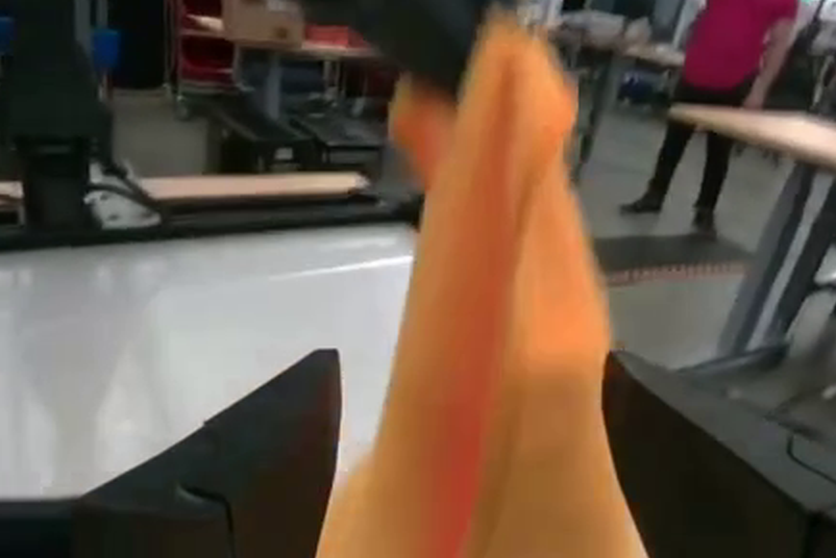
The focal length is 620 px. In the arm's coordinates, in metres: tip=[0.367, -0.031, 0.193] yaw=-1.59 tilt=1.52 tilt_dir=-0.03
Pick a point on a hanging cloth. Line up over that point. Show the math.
Hanging cloth: at (496, 264)
Spot straight below the gripper: (471, 372)
Offset right in the picture: about 0.002 m
Offset up in the picture: about 0.005 m
Picture right, in the arm's axes = (cos(yaw), sin(yaw)) = (cos(-1.59), sin(-1.59)) = (-0.019, -1.000)
Picture up, in the arm's axes = (-sin(yaw), cos(yaw)) = (1.000, -0.019)
Move = offset right * picture right + offset up * picture up = 0.002 * (-0.019, -1.000) + 0.005 * (1.000, -0.019) = (0.005, -0.002) m
New position = tip + move = (0.367, -0.031) + (0.005, -0.002) = (0.372, -0.033) m
Distance to move = sqrt(0.005^2 + (-0.002)^2) = 0.005 m
Already lined up (within 0.02 m)? 0.005 < 0.02, so yes
